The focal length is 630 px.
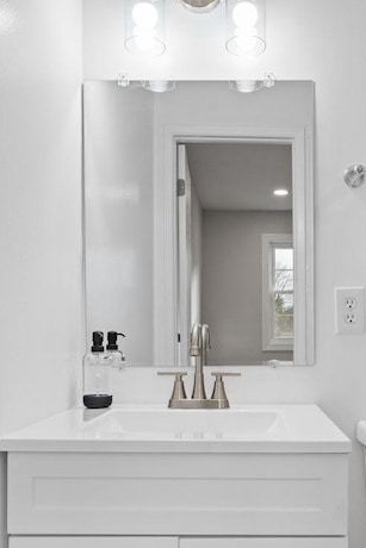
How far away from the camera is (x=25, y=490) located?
1.11 meters

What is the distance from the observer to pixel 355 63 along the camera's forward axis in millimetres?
1684

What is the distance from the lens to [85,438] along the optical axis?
1.10 meters

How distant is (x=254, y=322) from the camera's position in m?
1.65

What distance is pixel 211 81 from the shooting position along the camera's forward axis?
5.64 ft

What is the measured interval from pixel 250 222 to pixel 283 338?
1.05 ft

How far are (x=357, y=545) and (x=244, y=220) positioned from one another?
2.95 feet

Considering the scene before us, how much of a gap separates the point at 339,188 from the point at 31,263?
0.81 meters

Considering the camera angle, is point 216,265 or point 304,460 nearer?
point 304,460

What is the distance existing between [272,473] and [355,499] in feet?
1.97

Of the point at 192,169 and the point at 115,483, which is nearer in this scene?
the point at 115,483

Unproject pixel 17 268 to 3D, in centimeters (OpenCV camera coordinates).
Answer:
(-32, 0, 127)

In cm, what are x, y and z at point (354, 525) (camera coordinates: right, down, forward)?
(44, 65, 153)

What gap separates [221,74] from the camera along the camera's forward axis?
1.73 metres

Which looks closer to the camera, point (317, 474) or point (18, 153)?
point (317, 474)

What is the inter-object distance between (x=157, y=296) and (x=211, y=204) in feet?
0.92

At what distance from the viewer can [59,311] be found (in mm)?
1521

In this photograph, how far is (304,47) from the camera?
171 cm

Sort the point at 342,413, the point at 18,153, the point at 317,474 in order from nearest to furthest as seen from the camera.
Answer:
the point at 317,474 < the point at 18,153 < the point at 342,413

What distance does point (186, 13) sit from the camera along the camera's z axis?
177 centimetres

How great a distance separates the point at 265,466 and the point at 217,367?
0.60 m

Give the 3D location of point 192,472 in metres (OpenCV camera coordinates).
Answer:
(0.02, 0.35, 1.07)

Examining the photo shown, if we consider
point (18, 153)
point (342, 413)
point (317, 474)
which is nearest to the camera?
point (317, 474)
